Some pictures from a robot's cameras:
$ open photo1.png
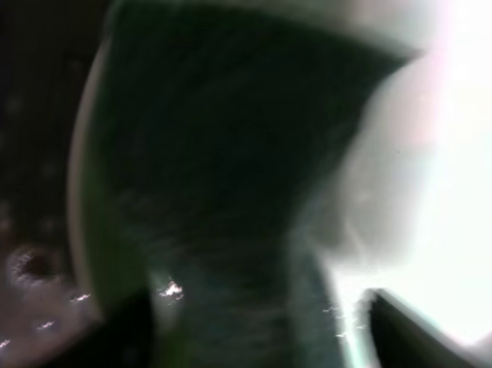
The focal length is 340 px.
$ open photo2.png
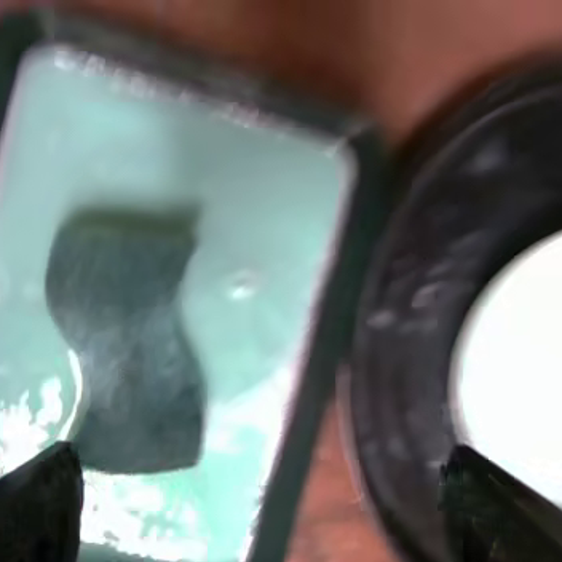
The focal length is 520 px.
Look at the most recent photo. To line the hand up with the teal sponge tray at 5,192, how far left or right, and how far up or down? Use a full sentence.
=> You point straight at the teal sponge tray at 5,192 after moving 0.120 metres left and 0.006 metres up.
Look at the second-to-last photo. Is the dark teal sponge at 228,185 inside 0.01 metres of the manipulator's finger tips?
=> no
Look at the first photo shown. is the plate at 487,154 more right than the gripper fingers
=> yes
